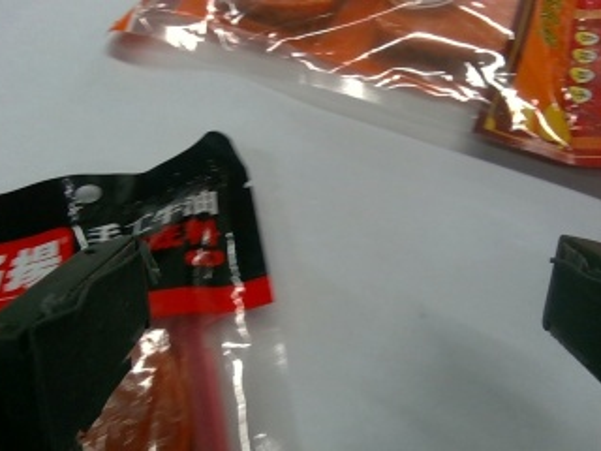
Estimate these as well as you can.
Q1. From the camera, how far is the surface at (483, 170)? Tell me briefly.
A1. It's 5.9 inches away.

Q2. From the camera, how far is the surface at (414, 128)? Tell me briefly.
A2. It's 6.3 inches away.

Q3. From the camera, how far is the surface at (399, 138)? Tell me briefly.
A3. It's 6.2 inches away.

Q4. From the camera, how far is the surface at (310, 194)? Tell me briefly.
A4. It's 5.9 inches away.

